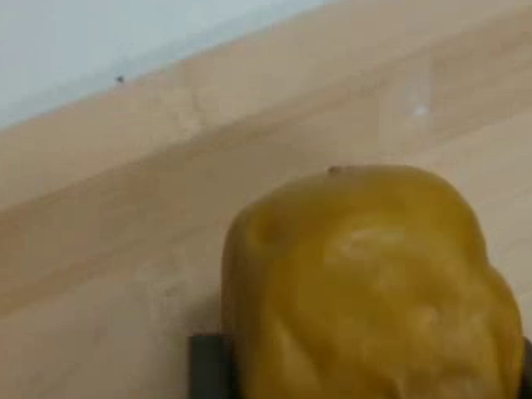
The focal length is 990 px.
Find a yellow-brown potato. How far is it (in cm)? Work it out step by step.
Pixel: (374, 343)
Edge pixels: (236, 352), (522, 352)
Size in pixels = 522 − 236 = 286 px
True size ≈ 4.4 cm
Distance from the camera = focal length × true size / size in pixels = 990 × 4.4 / 286 = 15.2 cm
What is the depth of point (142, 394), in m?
0.23
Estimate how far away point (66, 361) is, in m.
0.23
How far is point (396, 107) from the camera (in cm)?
25.1
